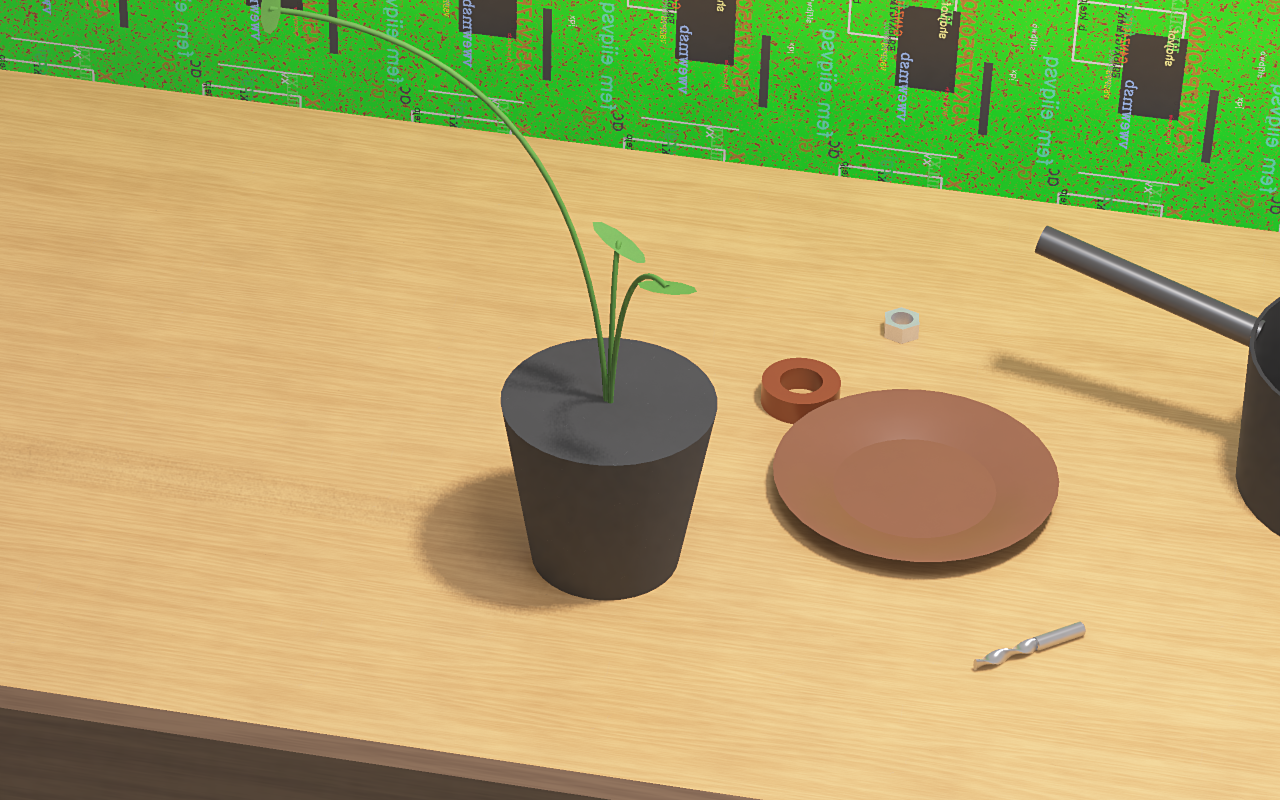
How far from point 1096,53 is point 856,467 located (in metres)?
0.509

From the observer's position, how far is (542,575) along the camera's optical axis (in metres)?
2.777

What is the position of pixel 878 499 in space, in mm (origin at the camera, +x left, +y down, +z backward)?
(-171, 71, -2856)

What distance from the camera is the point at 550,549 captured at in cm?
274.5

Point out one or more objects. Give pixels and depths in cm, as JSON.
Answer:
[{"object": "nut", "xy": [901, 325], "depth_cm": 301.5}]

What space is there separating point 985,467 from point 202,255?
2.112ft

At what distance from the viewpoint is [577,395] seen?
8.951 feet

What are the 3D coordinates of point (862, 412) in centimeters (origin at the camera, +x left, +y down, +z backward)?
(-16.3, 0.9, -292.5)

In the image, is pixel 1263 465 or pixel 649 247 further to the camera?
pixel 649 247

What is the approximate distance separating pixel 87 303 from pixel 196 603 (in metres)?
0.377

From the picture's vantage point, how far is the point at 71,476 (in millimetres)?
2861

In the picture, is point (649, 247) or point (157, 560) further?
point (649, 247)

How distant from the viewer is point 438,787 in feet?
7.855

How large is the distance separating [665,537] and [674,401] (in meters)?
0.094

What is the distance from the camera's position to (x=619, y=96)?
10.912 ft

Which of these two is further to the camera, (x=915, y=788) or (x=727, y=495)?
(x=727, y=495)

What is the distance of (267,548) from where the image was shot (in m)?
2.799

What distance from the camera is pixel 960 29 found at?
322.5cm
